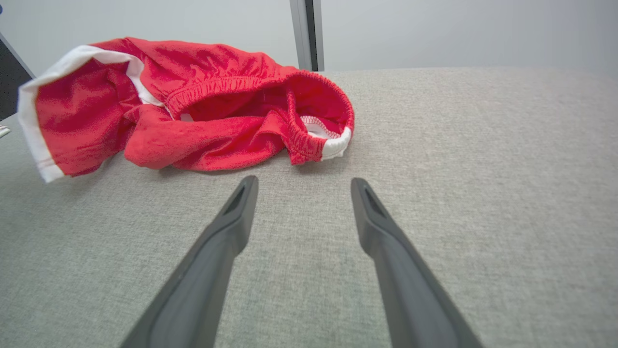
Query: Estimate the true distance between point (x=368, y=80) and point (x=288, y=73).
Result: 15.6 cm
Query: Which one is closer to the lens, point (x=117, y=94) or point (x=527, y=241), in this image?
Result: point (x=527, y=241)
Query: What is the true 3D distance from point (x=248, y=96) to point (x=117, y=94)?
Result: 13.2 cm
Query: the depth at point (x=288, y=73)?
Result: 18.8 cm
